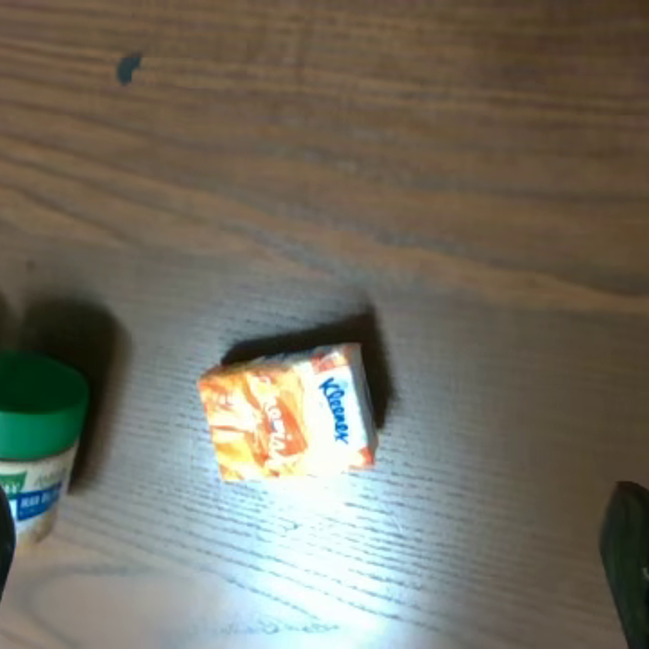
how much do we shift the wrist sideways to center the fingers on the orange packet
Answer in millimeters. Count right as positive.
-6

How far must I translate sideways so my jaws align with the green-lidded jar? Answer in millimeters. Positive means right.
-128

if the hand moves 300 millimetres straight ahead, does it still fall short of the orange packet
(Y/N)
N

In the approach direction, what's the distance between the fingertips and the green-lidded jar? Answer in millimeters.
144

